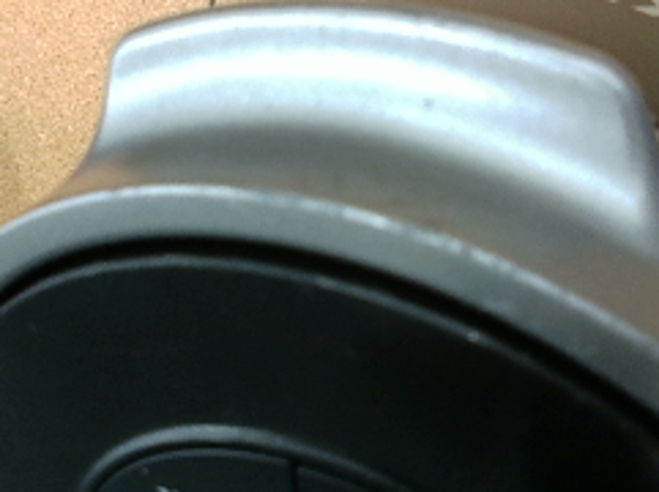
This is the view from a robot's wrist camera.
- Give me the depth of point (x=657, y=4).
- roughly 4.5 in
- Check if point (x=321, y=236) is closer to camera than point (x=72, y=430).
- yes
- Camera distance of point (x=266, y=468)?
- roughly 3.2 in
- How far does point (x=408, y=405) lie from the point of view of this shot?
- roughly 2.7 in
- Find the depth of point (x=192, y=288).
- roughly 2.9 in
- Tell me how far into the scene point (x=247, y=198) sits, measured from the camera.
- roughly 2.6 in
